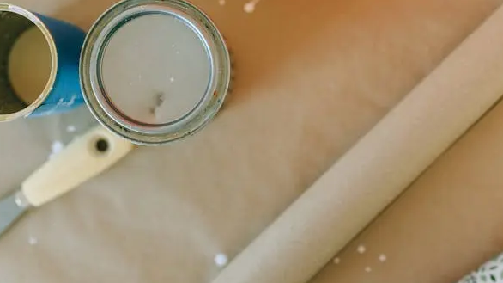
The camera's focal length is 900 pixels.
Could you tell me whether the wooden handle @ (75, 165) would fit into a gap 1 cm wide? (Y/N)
N
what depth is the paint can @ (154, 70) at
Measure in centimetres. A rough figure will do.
about 65 cm
